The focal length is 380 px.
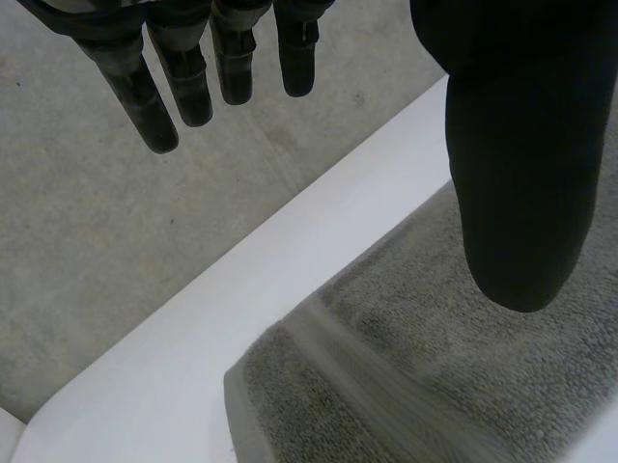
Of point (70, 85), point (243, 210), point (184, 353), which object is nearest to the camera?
point (184, 353)

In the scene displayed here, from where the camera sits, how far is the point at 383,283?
0.324 m

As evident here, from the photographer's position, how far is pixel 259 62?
652mm

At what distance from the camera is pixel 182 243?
0.640 meters

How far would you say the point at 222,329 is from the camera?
0.429 metres

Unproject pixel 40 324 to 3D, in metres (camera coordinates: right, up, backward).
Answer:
(-0.409, -0.136, -0.569)

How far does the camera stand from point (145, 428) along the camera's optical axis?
35.4cm

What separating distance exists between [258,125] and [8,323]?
492mm

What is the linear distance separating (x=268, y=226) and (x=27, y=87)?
15.63 inches

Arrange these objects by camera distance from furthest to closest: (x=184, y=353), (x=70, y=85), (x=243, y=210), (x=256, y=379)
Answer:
1. (x=243, y=210)
2. (x=70, y=85)
3. (x=184, y=353)
4. (x=256, y=379)

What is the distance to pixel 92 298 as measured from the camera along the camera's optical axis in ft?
1.948

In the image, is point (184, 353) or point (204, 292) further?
point (204, 292)

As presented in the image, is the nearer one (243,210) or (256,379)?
(256,379)

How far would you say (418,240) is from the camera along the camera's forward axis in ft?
1.138

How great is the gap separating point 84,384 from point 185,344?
8.72 inches

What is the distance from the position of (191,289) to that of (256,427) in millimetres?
381

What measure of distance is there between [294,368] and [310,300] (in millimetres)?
85

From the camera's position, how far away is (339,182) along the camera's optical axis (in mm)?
622

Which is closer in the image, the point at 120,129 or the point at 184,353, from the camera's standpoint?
the point at 184,353

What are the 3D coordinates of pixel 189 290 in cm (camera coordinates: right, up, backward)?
(-19.5, -9.1, -61.5)

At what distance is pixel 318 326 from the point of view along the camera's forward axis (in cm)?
32.8

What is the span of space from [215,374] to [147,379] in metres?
0.131

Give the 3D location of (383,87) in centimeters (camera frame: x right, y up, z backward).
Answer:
(14.9, 29.9, -76.4)
